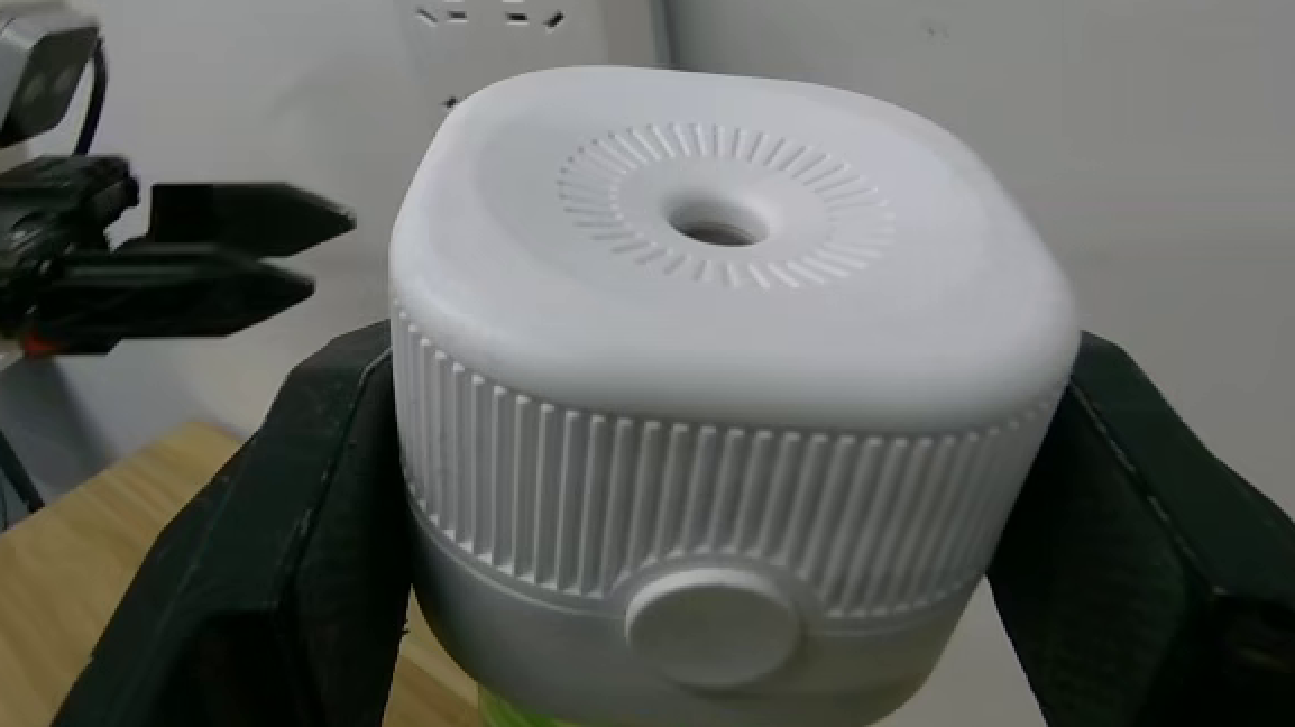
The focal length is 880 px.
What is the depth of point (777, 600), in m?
0.064
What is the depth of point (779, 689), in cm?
7.0
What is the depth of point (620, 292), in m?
0.064
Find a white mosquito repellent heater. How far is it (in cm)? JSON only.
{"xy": [735, 337], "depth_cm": 6.1}
